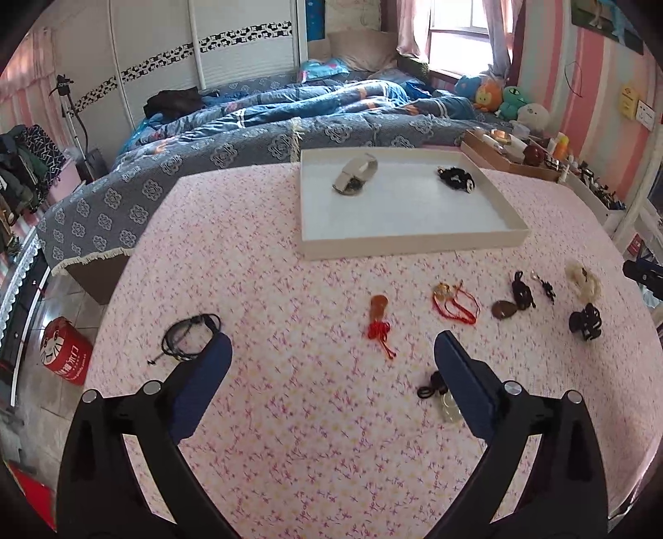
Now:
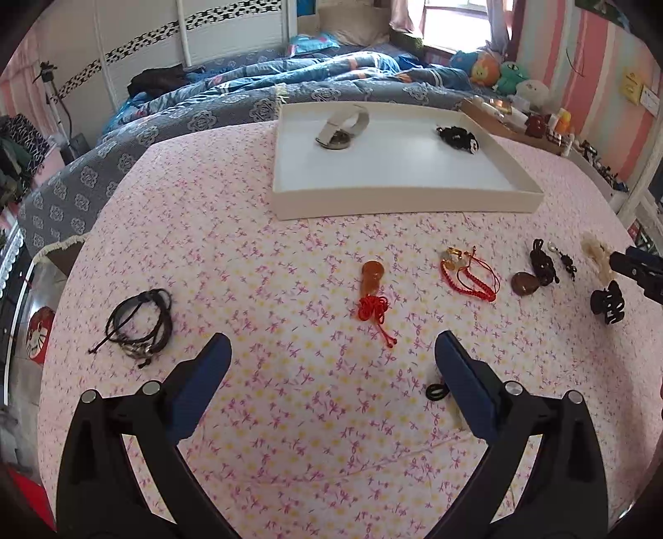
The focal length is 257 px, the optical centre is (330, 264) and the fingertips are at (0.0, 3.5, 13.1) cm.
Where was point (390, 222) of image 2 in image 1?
[393, 262]
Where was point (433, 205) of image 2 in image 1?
[430, 246]
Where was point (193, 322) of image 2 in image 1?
[241, 340]
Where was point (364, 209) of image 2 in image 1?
[373, 252]
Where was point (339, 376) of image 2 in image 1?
[353, 380]
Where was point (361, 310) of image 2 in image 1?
[370, 332]
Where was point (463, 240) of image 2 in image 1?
[453, 275]
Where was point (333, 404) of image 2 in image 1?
[349, 400]
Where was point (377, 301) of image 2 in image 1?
[382, 325]
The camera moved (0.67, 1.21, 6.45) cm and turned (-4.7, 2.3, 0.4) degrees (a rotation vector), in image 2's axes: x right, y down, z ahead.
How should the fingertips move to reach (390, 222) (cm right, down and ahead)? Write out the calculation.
Same point in image 1: (393, 262)
Lens distortion: small
Without the rotation = (393, 262) rotated by (4.7, -2.3, -0.4) degrees = (382, 241)
Shift in y = 241 − 222 = 19 px
Pixels from centre = 241 − 264 = -23 px
Depth = (focal length × move down − pixels from centre × move ahead) / shift = (257 × 1.21 − (-23) × 6.45) / 19 = (310.97 − (-148.35)) / 19 = 459.32 / 19 = 24.2 cm
Right of the camera = (x − centre x) × depth / focal length = (390 − 330) × 24.2 / 257 = 5.6 cm
Down from the camera = (y − centre y) × depth / focal length = (222 − 264) × 24.2 / 257 = -4.0 cm
From the fingertips = (right, down, depth) − fingertips = (5.6, -4.0, 24.2) − (0.0, 3.5, 13.1) = (5.6, -7.5, 11.1) cm
If I closed now, would that point be between the fingertips? no
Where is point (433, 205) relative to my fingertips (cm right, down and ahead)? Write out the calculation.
Same point in image 1: (430, 246)
Lens distortion: too large to triangulate
Depth ≈ 23.7 cm
Right of the camera ≈ 10.2 cm
Down from the camera ≈ -5.9 cm
From the fingertips = (right, down, depth) − fingertips = (10.2, -5.9, 23.7) − (0.0, 3.5, 13.1) = (10.2, -9.4, 10.6) cm
If I closed now, would that point be between the fingertips? no
